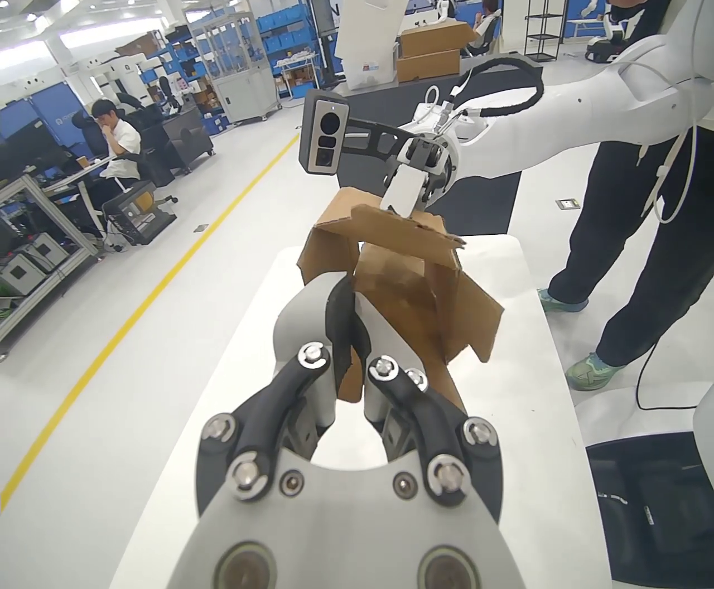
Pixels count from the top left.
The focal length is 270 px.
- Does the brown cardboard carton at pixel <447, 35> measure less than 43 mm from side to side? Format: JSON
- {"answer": false}
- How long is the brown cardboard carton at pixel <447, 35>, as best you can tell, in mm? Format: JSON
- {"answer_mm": 232}
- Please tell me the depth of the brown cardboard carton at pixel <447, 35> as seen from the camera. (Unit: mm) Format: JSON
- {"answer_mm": 798}
